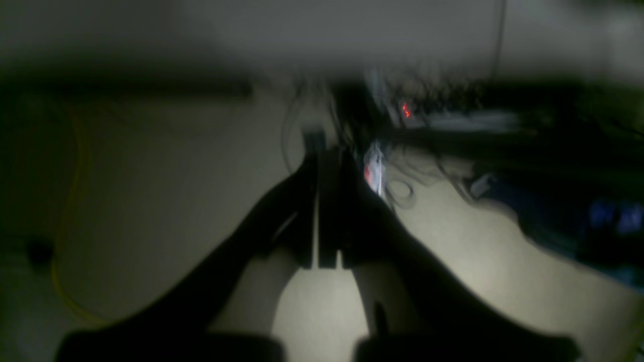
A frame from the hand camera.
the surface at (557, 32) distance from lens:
13.0 centimeters.
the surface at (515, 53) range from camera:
13.1 centimeters.
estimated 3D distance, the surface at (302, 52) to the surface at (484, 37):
8.5 centimeters.
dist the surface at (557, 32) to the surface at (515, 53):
2.3 centimeters.
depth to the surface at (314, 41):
11.2 centimeters.
